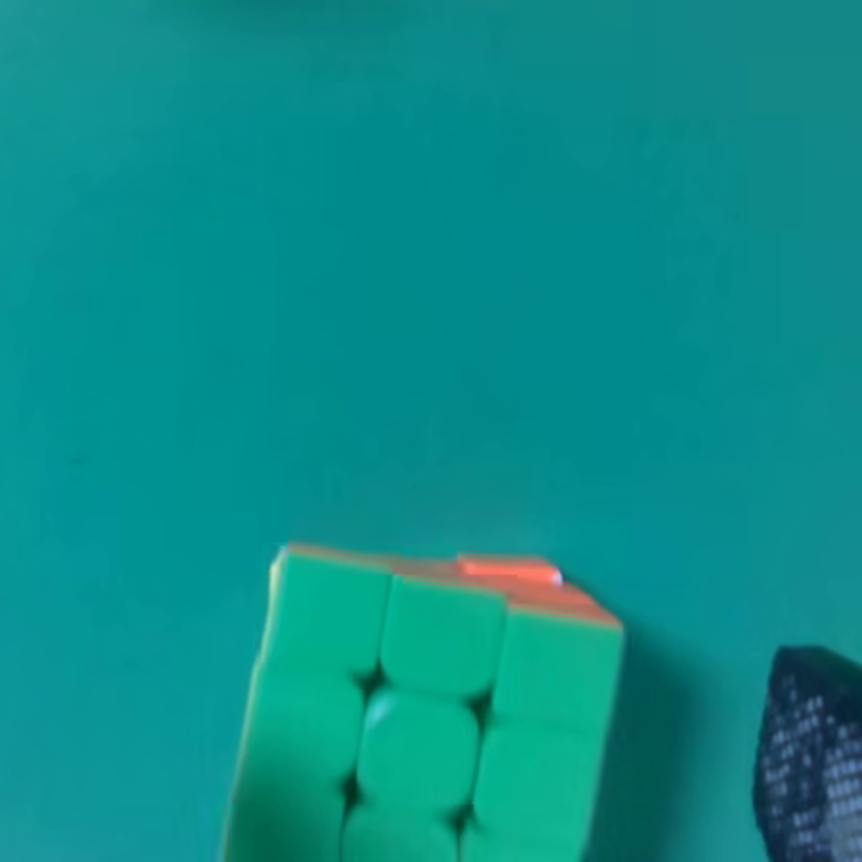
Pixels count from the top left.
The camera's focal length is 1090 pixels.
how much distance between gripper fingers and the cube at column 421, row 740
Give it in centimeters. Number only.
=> 5.4
